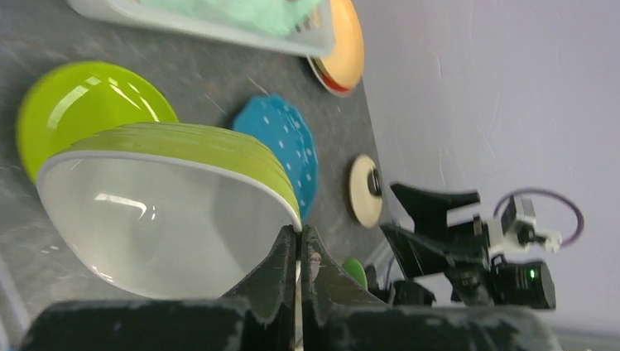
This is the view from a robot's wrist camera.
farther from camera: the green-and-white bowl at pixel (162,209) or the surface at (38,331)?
That's the green-and-white bowl at pixel (162,209).

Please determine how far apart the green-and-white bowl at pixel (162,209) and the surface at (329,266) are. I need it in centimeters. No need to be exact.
Roughly 11 cm in a straight line.

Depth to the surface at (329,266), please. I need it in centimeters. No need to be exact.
Somewhere near 10 cm.

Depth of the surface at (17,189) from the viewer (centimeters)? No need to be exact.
Looks like 28 cm.

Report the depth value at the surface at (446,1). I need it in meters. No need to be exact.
Looks like 0.75 m.

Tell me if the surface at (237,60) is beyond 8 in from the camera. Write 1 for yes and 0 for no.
1

